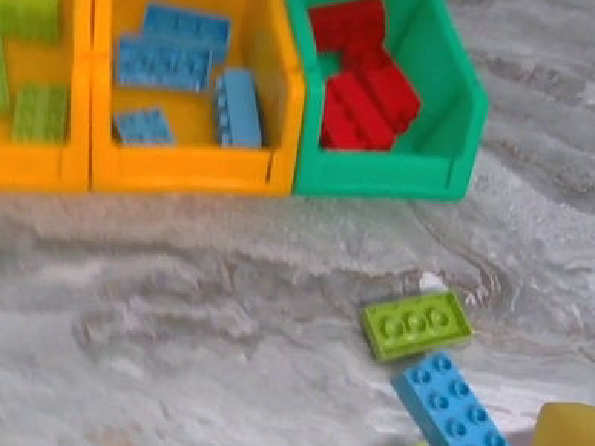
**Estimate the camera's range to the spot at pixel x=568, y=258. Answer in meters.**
around 0.447 m

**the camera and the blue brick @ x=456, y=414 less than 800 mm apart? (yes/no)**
yes

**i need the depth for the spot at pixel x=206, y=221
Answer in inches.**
around 15.0 in

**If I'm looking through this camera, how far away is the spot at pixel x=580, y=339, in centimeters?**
around 41.2 cm

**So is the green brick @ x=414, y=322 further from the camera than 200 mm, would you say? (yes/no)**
yes

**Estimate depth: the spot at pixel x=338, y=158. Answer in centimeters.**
around 37.3 cm

